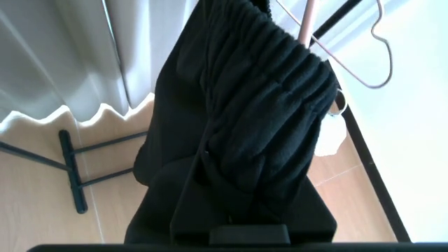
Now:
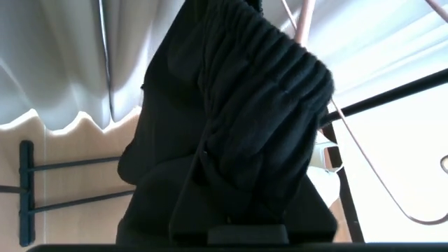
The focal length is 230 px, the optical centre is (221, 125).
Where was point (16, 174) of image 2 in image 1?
[61, 158]
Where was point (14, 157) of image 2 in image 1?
[57, 145]
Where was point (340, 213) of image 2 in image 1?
[355, 159]
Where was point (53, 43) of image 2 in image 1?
[70, 34]
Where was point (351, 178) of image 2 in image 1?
[361, 125]
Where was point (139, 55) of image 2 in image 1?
[141, 34]
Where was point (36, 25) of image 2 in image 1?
[56, 20]
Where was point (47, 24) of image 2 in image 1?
[64, 18]
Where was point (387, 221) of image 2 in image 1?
[400, 158]
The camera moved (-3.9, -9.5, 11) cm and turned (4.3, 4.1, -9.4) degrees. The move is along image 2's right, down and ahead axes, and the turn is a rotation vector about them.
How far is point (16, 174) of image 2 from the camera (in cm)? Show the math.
Same point in image 1: (61, 158)
Lens distortion: small
Without the rotation = (61, 158) rotated by (-4.3, -4.1, 9.4) degrees = (29, 148)
Disparity in y = 148 - 174 = -26 px
Pixels from centre = 148 - 125 = 23 px
Depth = (focal length × move down - pixels from centre × move ahead) / disparity = (230 × (-9.5) - 23 × 11) / (-26) = (-2185 - 253) / (-26) = -2438 / (-26) = 93.8 cm
